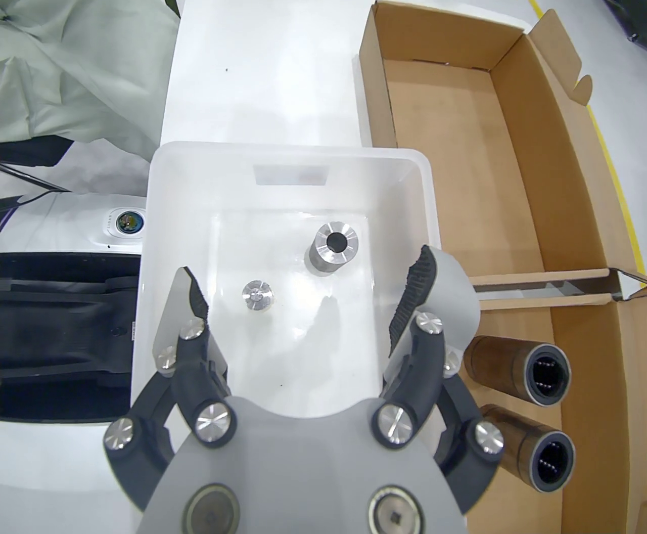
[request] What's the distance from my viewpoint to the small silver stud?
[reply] 190 millimeters
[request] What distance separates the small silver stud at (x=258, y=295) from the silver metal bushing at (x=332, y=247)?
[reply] 74 millimeters
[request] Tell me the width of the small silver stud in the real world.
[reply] 22 millimeters
